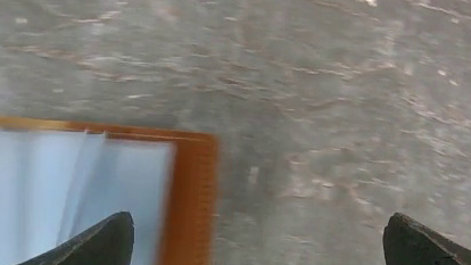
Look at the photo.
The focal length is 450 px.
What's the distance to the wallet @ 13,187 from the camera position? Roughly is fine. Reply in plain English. It's roughly 0.16m from the lens.
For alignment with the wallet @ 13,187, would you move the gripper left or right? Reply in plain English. For the wallet @ 13,187, it's left.
